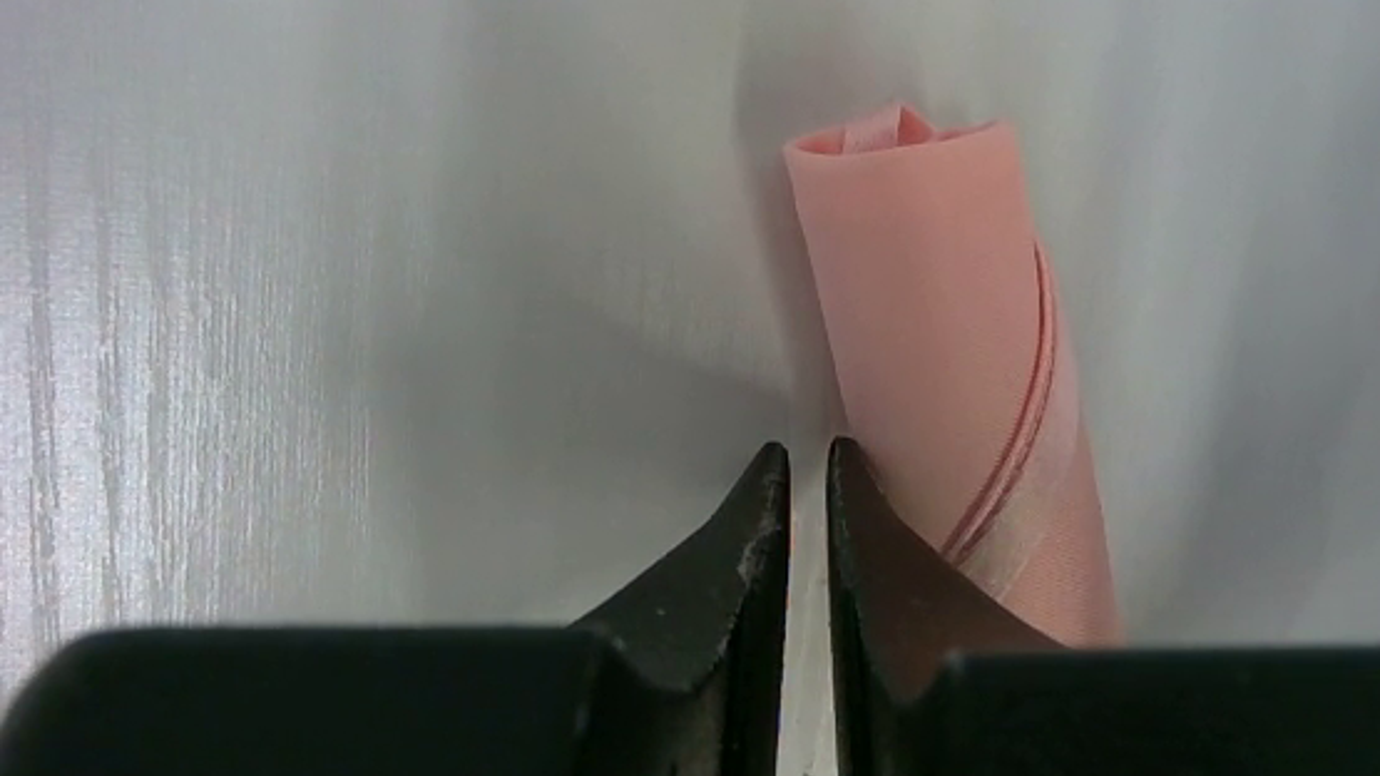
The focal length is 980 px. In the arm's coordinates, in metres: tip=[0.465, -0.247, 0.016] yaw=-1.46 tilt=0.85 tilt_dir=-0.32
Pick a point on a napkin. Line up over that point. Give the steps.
Napkin: pixel (958, 369)
Where the gripper would land: (786, 451)
Offset right in the image ~ 0.020 m
Offset up in the image ~ 0.014 m
Image right, in the arm's axes = (cos(yaw), sin(yaw)) = (cos(-1.46), sin(-1.46)) = (0.111, -0.994)
Image up, in the arm's axes = (-sin(yaw), cos(yaw)) = (0.994, 0.111)
Move = offset right * image right + offset up * image up = 0.020 * (0.111, -0.994) + 0.014 * (0.994, 0.111) = (0.016, -0.018) m
Target = tip + move = (0.465, -0.247) + (0.016, -0.018) = (0.481, -0.265) m
Length of the move = sqrt(0.016**2 + (-0.018)**2) = 0.024 m
Already lined up (within 0.02 m)? 0.024 >= 0.02, so no
